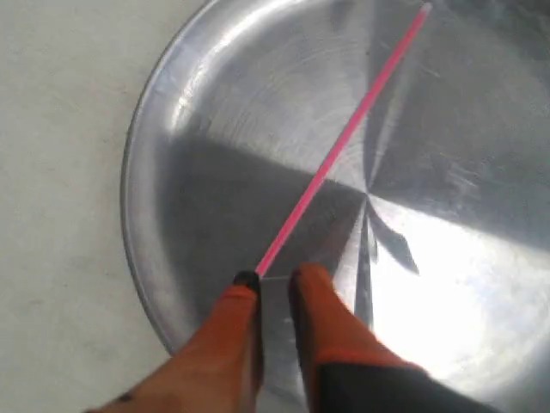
the camera and the stick at column 344, row 138 more than 10 centimetres apart? Answer yes or no.
Yes.
the camera and point column 62, row 144 more than 10 centimetres apart? Answer yes or no.
Yes.
the camera and point column 363, row 18 more than 50 centimetres apart? Answer yes or no.
No.
the camera and point column 534, row 167 more than 40 centimetres apart? Answer yes or no.
No.
the camera and point column 202, row 219 more than 20 centimetres apart? Answer yes or no.
Yes.
the camera and the plate at column 215, row 103 more than 15 centimetres apart? Answer yes or no.
Yes.
How much distance separates the camera from point column 493, row 44? In centimeters, please.
22.2
